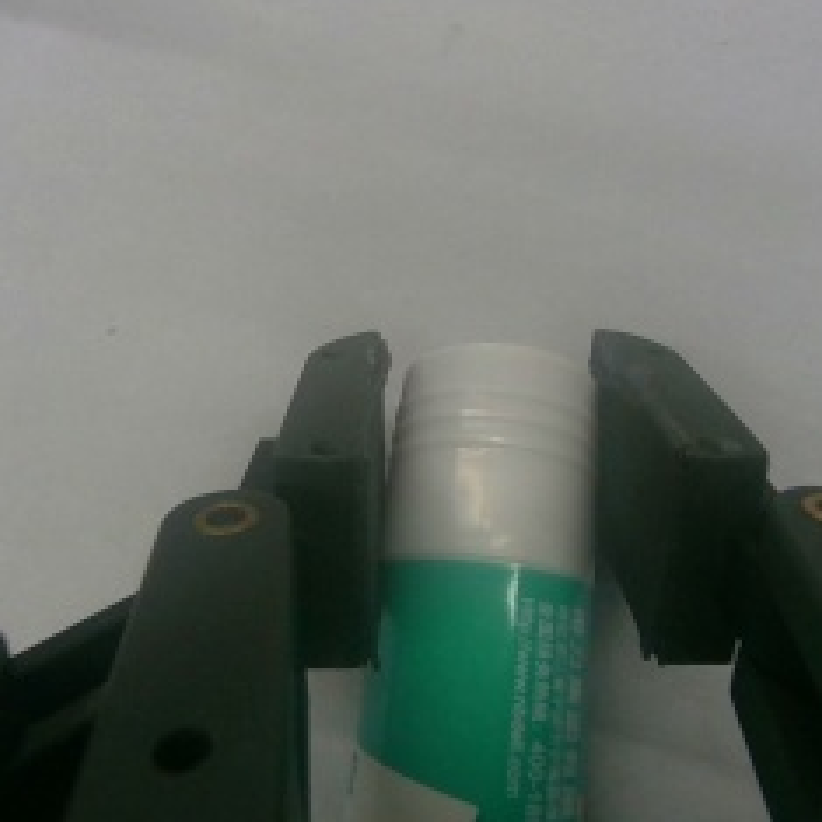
A gripper closing on the white cap at pixel (498, 424) needs an opening of about 0.9 inches.
Measured from the camera, the green label at pixel (473, 711) is 2.9 inches away.
The distance from the camera to the white cap at pixel (498, 424) comes out to 3.4 inches.
